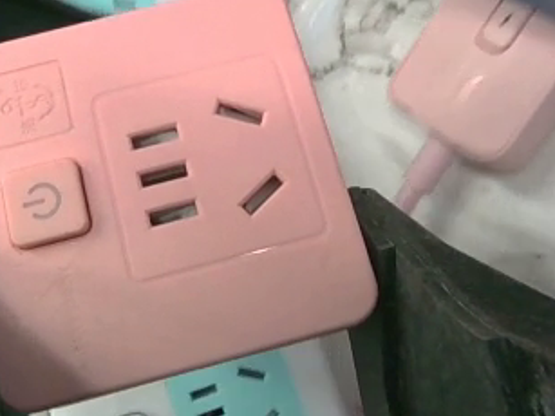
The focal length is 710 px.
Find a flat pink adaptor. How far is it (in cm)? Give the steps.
Location: (498, 64)
Endpoints: (407, 56), (539, 144)
Size in pixels = √((539 - 407)² + (144 - 56)²) = 159 px
Physical size ≈ 4.6 cm
Depth = focal length · physical size / size in pixels = 710 · 4.6 / 159 = 20.5 cm
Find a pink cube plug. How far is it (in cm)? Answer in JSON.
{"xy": [154, 199], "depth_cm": 11.1}
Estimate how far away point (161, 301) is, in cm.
10.6
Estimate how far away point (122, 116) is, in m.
0.115
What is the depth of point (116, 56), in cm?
11.9
